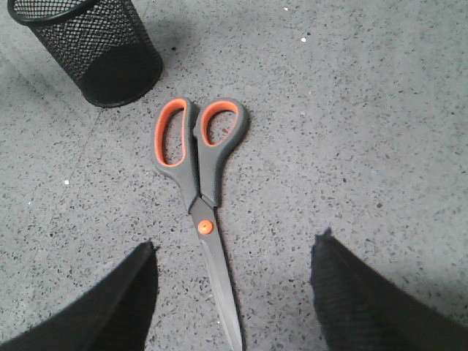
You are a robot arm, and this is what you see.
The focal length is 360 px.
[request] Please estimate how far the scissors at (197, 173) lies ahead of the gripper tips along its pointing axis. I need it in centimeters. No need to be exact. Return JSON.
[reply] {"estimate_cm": 15}
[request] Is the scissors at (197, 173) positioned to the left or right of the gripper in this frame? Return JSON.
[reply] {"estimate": "left"}
